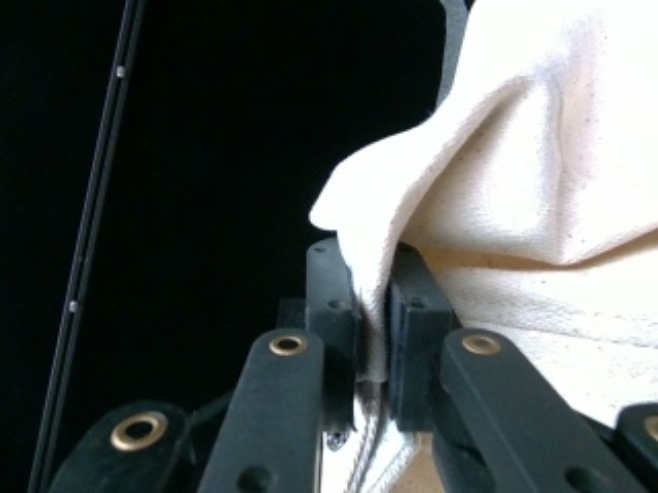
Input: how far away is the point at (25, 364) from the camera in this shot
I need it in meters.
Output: 0.980
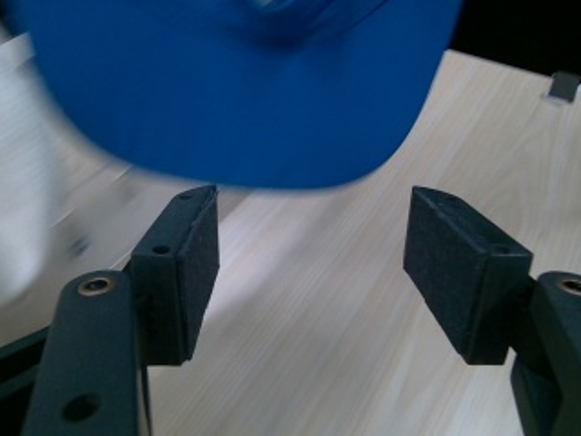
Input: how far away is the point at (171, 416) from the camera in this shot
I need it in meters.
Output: 0.192
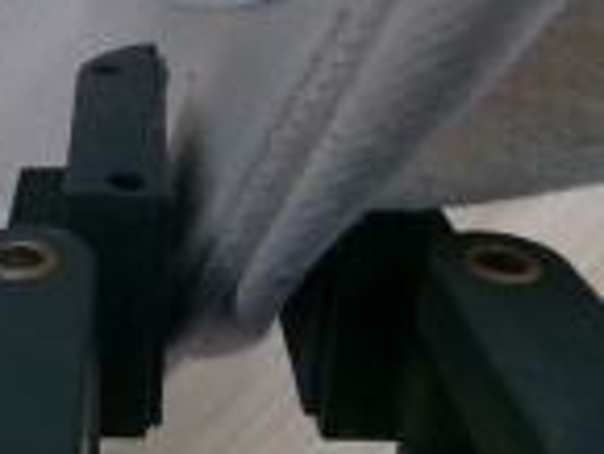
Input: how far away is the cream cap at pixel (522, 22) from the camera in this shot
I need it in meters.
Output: 0.067
